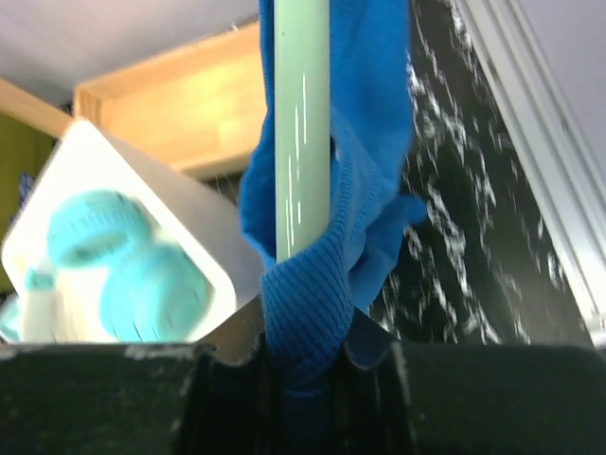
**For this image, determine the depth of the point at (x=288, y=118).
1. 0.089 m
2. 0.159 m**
1

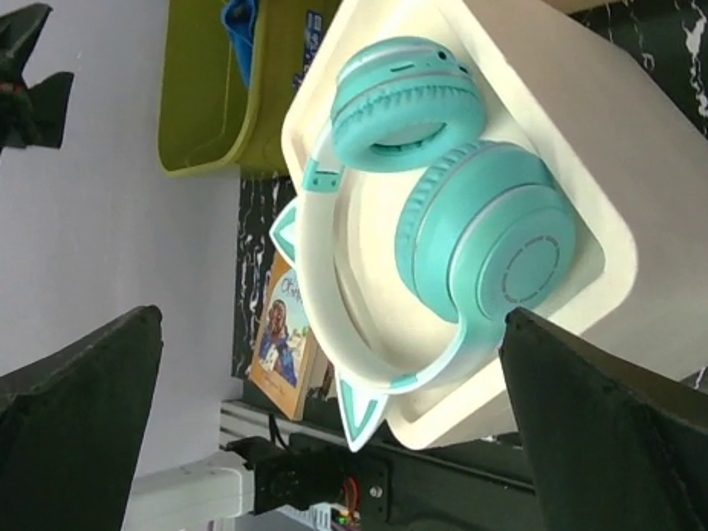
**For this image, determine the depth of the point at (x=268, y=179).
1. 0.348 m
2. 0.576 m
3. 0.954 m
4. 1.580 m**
3

